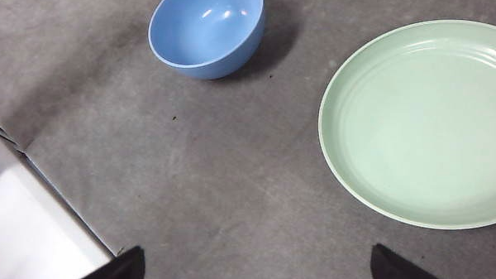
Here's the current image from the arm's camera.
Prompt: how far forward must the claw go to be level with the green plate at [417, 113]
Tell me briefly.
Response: That'd be 23.6 cm.

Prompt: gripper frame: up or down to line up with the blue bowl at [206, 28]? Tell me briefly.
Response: Go up.

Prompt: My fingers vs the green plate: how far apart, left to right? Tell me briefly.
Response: It comes to 14.7 cm to the right.

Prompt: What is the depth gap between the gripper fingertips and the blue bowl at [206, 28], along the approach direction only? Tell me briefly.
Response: Approximately 39.5 cm.

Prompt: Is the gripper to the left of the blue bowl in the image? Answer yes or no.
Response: no

